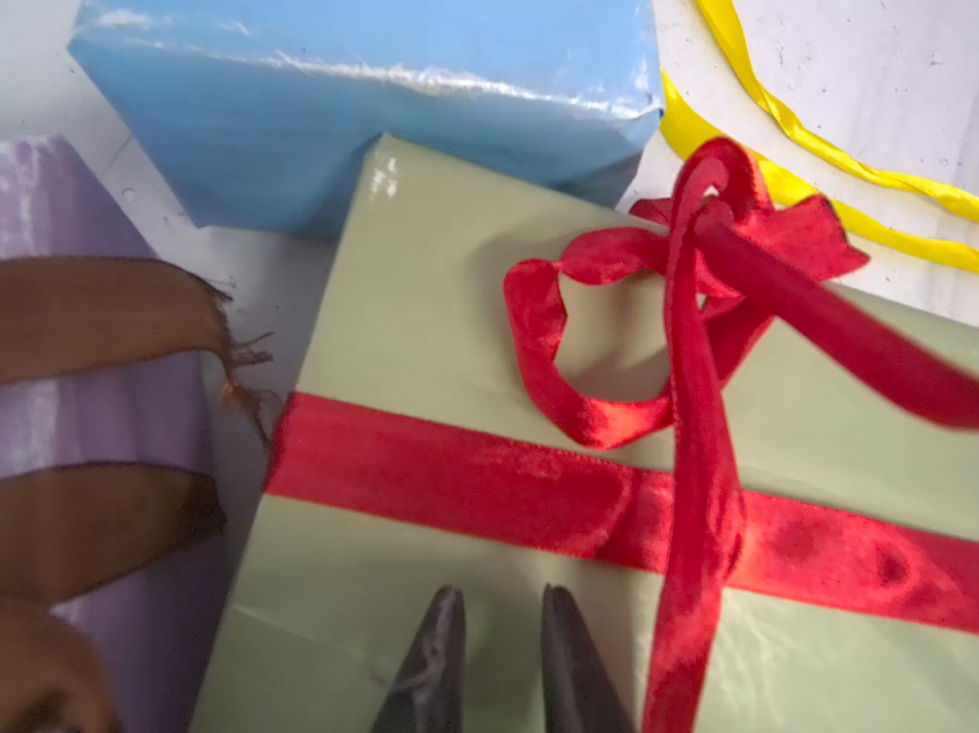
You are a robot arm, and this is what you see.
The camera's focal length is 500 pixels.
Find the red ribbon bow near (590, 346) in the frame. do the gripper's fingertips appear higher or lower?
Lower
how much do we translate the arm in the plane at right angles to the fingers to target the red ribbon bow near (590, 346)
Right: 0.018 m; up: 0.034 m
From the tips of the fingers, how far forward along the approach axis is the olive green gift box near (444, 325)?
0.038 m
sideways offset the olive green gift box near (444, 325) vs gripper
Left: 0.015 m
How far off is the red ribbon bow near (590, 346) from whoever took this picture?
0.114 m
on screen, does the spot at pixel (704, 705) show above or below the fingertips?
Below
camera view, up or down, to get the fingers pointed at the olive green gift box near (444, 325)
Up
